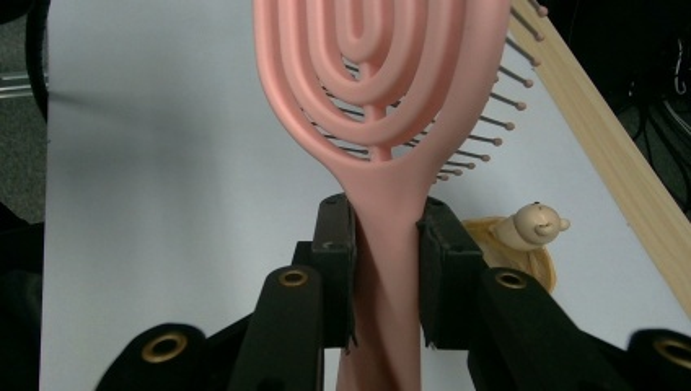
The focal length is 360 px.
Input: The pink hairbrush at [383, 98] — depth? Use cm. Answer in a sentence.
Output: The estimated depth of the pink hairbrush at [383, 98] from the camera is 7.5 centimetres.
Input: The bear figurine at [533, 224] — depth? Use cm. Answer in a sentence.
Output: The estimated depth of the bear figurine at [533, 224] from the camera is 21.6 centimetres.
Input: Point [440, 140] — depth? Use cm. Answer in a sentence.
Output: The estimated depth of point [440, 140] from the camera is 6.9 centimetres.
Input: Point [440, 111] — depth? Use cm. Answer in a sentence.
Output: The estimated depth of point [440, 111] from the camera is 6.8 centimetres.
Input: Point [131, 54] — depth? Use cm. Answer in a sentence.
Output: The estimated depth of point [131, 54] from the camera is 35.1 centimetres.
